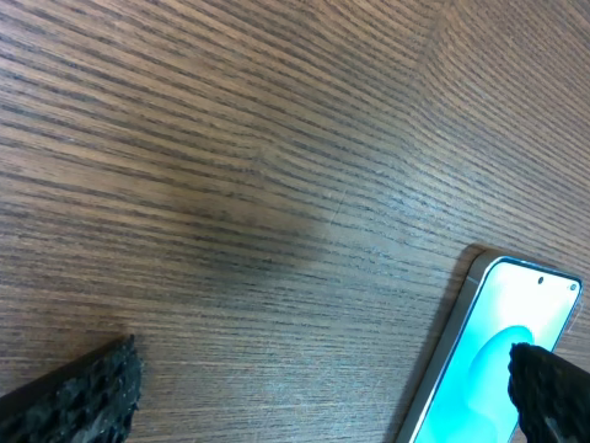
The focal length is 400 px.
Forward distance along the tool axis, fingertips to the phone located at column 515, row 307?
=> Around 5.6 centimeters to go.
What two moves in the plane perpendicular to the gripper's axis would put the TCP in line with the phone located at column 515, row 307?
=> Go 7.3 centimeters to the right and 2.7 centimeters down.
